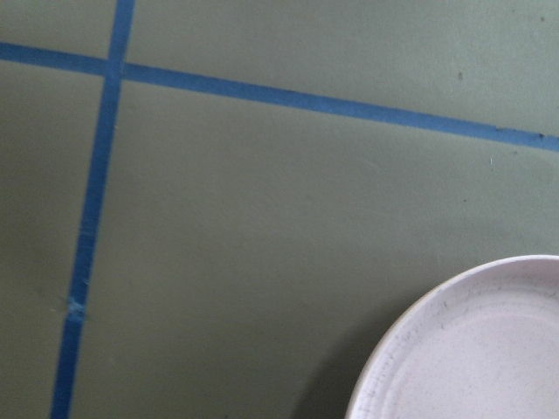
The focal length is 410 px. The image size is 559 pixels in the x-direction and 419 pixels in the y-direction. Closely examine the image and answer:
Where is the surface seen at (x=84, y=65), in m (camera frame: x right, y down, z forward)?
(-0.110, -0.082, 0.227)

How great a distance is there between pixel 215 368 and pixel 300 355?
0.163 ft

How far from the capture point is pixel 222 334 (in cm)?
23.2

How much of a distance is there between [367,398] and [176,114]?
19.1 cm

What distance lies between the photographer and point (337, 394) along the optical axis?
0.24 m

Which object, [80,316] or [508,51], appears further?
[508,51]

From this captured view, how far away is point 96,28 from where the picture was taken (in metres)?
0.23

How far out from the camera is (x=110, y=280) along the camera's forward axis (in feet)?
0.74

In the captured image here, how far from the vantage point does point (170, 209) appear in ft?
0.76

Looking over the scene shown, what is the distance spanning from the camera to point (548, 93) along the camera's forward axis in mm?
266

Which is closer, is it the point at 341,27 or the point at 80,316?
the point at 80,316

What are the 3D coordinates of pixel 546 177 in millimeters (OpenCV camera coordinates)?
(173, -22, 263)

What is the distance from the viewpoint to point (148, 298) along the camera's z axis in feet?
0.75

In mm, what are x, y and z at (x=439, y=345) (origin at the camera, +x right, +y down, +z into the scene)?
(94, 79, 239)

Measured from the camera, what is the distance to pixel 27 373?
0.712ft

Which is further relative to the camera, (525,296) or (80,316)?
(525,296)

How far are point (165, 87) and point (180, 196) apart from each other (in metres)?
0.06

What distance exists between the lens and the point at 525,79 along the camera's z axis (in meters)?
0.26

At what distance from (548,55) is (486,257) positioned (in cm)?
14.2

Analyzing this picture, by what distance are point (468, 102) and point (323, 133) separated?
9.7cm

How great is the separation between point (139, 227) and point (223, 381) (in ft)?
0.33
